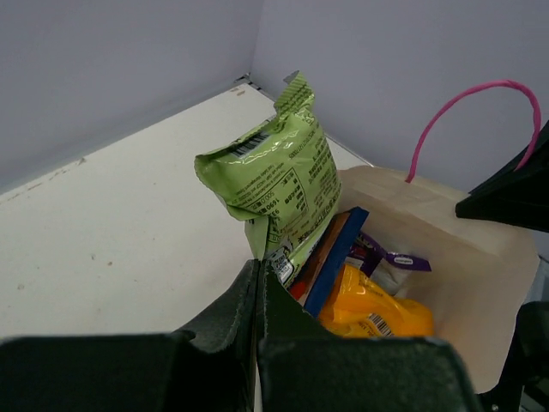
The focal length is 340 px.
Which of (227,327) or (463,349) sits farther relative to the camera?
(463,349)

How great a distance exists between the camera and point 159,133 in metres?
0.67

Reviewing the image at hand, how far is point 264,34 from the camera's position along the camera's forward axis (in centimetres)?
82.3

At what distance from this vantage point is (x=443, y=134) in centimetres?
69.9

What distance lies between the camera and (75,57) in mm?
508

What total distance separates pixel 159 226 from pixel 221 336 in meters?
0.51

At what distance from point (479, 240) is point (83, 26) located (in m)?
0.60

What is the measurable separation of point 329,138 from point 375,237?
1.442 feet

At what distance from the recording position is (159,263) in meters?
0.50

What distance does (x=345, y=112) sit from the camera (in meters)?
0.81

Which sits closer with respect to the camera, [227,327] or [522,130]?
[227,327]

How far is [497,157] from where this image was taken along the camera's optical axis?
664mm

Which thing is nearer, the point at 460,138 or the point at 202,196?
the point at 202,196

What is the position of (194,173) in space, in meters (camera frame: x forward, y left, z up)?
(0.629, 0.161, 0.066)

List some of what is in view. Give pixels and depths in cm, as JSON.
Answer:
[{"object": "purple packet", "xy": [390, 257], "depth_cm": 43.2}]

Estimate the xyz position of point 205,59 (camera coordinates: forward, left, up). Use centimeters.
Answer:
(73.7, 16.6, 33.0)

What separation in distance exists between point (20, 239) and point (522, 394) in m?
0.76

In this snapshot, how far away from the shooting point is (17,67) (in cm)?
45.4
